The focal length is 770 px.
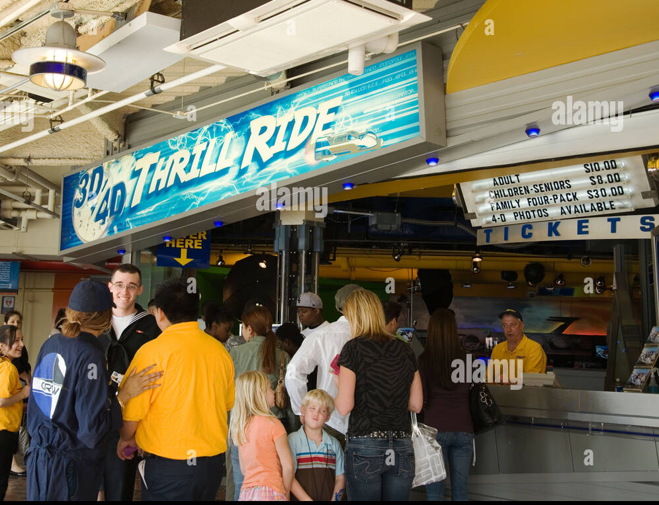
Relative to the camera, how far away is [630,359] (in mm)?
8142

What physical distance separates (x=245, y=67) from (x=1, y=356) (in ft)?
8.03

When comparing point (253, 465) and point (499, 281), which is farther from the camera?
point (499, 281)

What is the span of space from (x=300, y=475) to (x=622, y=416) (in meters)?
2.14

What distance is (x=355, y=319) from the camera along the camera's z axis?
13.5 ft

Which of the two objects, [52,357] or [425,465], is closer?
[52,357]

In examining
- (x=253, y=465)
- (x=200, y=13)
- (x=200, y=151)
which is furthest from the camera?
(x=200, y=151)

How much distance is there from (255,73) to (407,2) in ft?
4.21

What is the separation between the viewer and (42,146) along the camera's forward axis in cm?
954

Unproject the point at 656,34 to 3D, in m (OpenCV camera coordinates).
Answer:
(1.93, -1.29, 4.61)

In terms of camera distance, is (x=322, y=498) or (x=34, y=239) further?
(x=34, y=239)

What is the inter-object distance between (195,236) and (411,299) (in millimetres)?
6995

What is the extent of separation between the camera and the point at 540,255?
48.5ft

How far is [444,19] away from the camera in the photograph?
5710 mm

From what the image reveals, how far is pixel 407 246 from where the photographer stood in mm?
14616

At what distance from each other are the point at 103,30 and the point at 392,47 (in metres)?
2.28

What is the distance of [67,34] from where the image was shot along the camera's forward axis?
4682 mm

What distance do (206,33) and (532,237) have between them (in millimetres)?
4524

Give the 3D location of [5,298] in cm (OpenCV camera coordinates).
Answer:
(-729, 105, 1701)

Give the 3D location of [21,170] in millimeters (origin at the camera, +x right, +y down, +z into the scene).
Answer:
(-4777, -1271, 11678)

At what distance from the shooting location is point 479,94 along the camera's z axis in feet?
17.9

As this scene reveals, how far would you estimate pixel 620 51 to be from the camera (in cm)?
478
